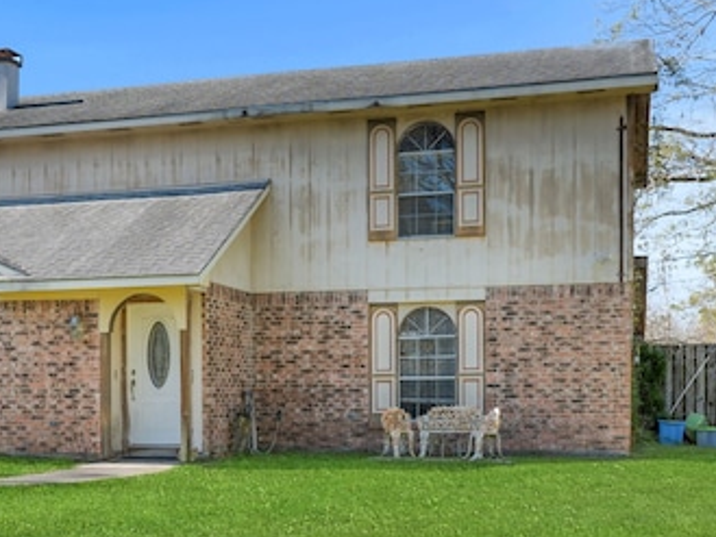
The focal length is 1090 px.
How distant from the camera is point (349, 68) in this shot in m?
19.3

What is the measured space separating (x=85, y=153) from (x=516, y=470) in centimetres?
918

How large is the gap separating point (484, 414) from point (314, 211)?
4039mm

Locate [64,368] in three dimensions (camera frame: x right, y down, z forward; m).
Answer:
(-4.21, 1.43, 15.23)

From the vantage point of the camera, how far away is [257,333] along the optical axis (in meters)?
16.9

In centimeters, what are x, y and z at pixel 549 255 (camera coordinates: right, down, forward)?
(275, -18, 1605)

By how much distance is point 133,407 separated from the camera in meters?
15.9

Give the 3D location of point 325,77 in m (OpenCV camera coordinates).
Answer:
(-0.58, -3.27, 18.83)

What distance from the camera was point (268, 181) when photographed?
17140 millimetres

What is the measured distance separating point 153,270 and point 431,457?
479 centimetres

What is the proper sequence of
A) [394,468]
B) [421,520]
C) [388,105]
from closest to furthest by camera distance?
[421,520]
[394,468]
[388,105]

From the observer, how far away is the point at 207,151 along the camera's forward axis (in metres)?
17.5

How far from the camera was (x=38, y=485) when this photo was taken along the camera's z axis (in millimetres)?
11840

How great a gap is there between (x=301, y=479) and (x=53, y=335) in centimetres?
487

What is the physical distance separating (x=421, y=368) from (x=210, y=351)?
3286mm

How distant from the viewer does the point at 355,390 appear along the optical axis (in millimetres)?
16560

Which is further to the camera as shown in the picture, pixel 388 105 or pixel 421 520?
pixel 388 105

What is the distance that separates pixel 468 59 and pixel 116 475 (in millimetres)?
9494

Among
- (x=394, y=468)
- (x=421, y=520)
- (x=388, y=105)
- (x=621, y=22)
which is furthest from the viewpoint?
(x=621, y=22)

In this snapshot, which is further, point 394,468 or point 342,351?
point 342,351

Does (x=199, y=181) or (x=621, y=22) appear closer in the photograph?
(x=199, y=181)

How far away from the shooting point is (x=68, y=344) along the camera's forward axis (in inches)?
600

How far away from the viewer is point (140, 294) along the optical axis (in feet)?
50.2
